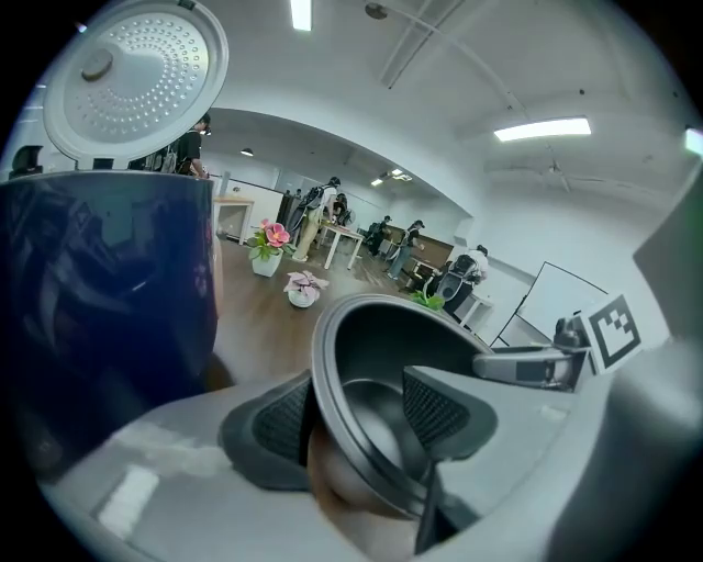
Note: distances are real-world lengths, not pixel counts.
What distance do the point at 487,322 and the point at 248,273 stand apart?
10.966 feet

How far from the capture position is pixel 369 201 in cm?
508.4

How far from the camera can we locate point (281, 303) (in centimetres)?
34.2

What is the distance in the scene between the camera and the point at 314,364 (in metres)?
0.08

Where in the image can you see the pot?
[375,351]

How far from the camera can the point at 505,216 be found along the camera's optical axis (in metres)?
2.32

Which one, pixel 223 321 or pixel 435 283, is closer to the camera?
pixel 223 321

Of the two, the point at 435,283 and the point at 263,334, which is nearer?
the point at 263,334

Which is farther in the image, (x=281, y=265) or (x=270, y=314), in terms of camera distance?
(x=281, y=265)

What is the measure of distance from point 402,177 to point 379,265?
270.1 centimetres

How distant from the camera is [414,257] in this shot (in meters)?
4.04

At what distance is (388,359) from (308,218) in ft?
8.79

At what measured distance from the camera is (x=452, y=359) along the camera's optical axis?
159 mm

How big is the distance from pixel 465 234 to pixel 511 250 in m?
1.03

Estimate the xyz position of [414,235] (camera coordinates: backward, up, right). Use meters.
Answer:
(-3.630, 1.183, 1.307)

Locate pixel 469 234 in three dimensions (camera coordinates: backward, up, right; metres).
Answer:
(-2.951, 1.075, 2.288)

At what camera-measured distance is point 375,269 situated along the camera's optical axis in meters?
4.27

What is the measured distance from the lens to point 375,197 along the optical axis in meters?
5.05
